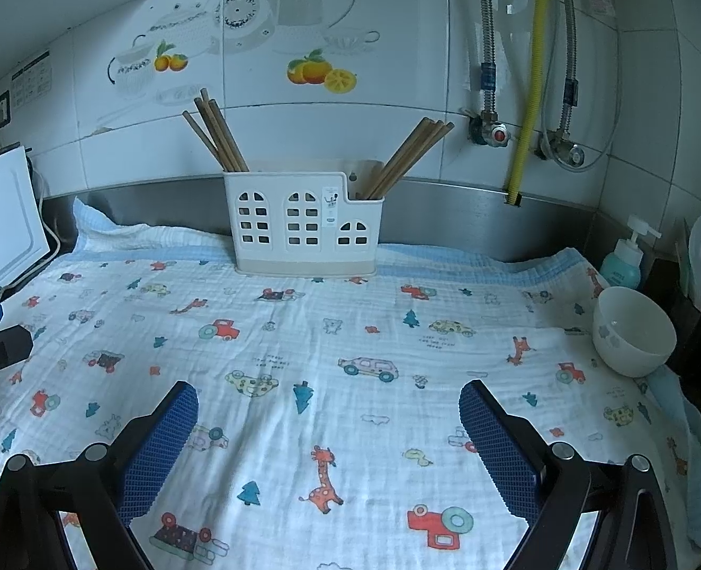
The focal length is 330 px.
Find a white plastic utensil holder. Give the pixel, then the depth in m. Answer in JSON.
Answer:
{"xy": [304, 221], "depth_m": 0.381}

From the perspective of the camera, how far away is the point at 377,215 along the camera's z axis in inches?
15.29

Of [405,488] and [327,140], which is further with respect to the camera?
[327,140]

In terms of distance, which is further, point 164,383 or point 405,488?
point 164,383

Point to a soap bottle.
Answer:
(627,256)

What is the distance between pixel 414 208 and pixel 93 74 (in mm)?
619

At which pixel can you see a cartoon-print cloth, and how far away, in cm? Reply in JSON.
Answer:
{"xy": [327, 356], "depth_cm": 30.3}

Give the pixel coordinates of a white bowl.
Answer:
(635, 330)

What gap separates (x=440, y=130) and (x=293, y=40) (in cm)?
26.0

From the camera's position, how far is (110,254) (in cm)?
46.2

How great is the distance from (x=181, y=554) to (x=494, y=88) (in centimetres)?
58.0

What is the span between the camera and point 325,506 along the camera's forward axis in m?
0.180

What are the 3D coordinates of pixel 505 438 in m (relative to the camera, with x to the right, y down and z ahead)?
(0.042, 0.040, 0.073)

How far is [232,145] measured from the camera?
0.324 metres

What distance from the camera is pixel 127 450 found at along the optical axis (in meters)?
0.059

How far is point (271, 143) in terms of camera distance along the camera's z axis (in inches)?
17.57

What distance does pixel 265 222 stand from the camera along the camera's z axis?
1.252 ft

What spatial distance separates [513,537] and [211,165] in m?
0.585

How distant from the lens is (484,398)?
0.293 feet

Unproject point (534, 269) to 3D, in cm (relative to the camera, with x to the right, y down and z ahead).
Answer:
(27.8, -2.5, 43.6)

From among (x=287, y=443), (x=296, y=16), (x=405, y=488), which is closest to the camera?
(x=405, y=488)
